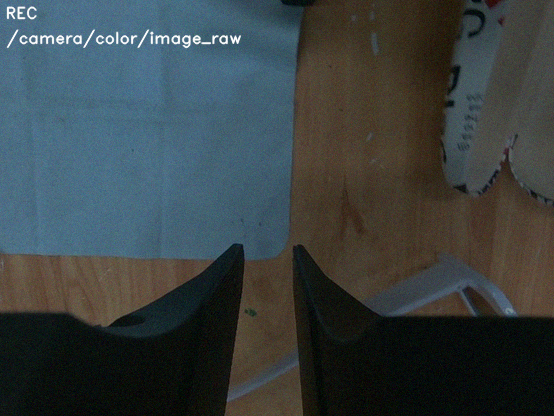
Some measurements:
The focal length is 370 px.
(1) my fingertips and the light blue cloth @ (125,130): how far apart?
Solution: Approx. 7.9 cm.
